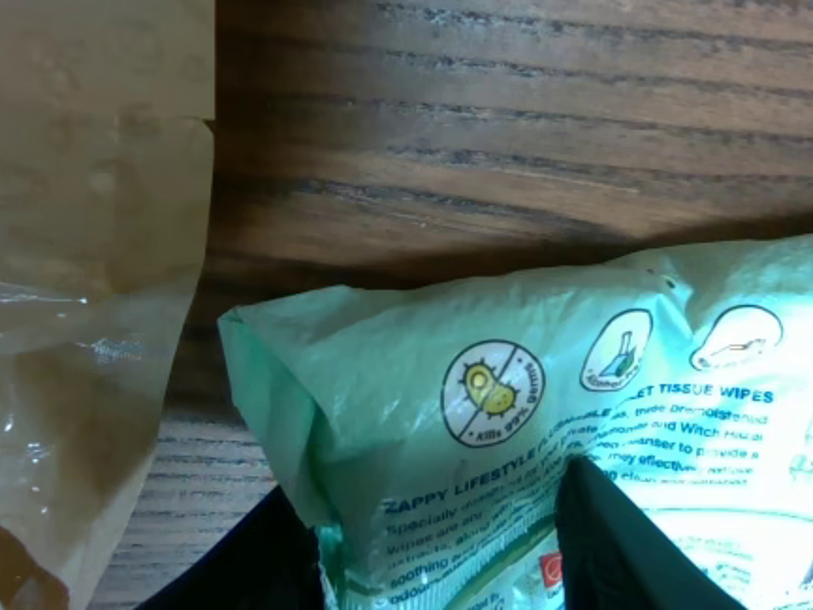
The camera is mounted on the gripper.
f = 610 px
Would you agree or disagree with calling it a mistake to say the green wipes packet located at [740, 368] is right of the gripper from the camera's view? disagree
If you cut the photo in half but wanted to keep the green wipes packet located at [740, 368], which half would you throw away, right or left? left
